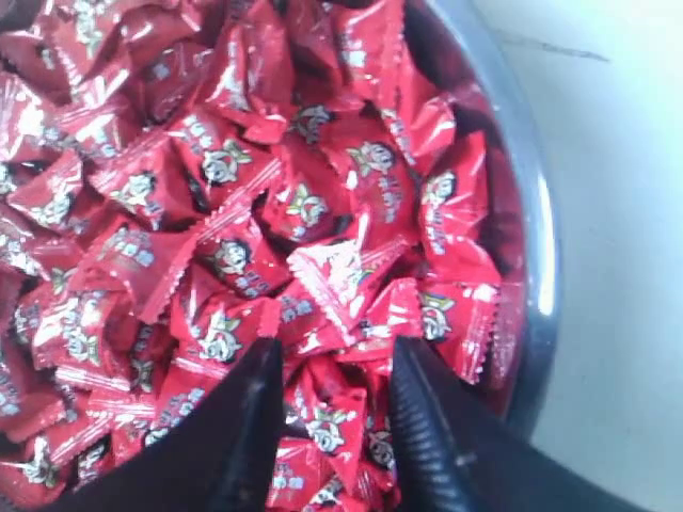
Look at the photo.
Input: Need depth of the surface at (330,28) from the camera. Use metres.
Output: Roughly 0.151 m.
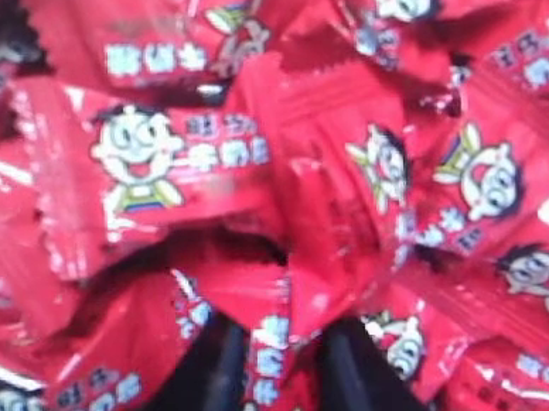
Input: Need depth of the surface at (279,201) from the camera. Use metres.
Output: Roughly 0.104 m.
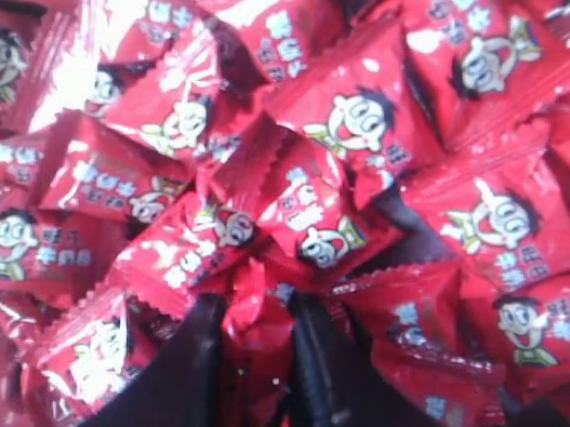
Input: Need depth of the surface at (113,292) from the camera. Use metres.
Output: Roughly 0.130 m.
